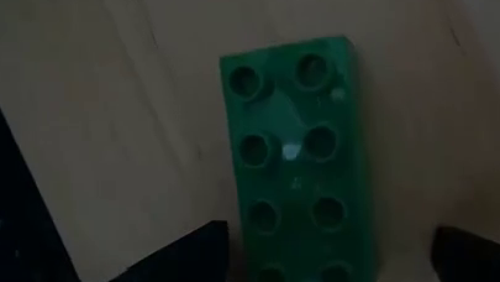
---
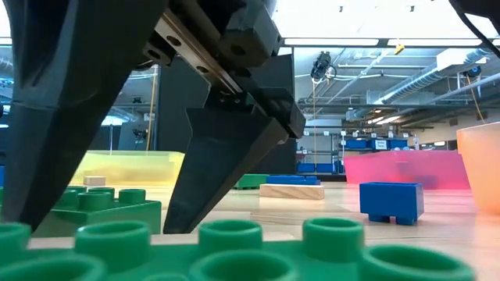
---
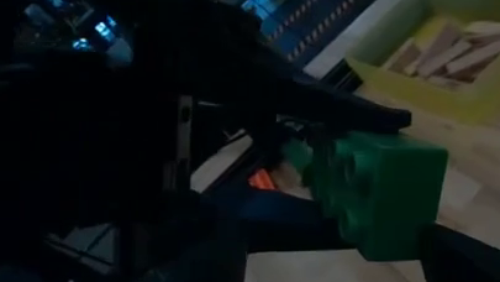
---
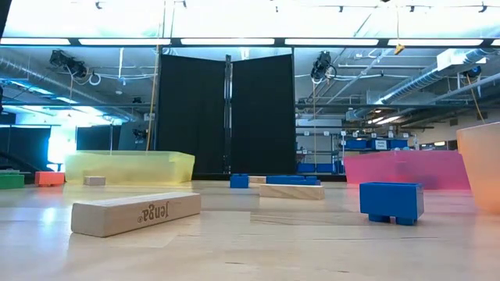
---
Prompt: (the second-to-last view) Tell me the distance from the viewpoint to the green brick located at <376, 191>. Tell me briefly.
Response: Estimated at 103 millimetres.

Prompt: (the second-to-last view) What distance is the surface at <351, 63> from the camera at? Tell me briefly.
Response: Depth: 630 millimetres.

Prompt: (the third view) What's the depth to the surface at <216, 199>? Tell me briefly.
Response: Estimated at 165 millimetres.

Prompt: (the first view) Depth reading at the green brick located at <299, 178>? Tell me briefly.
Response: Roughly 92 millimetres from the viewpoint.

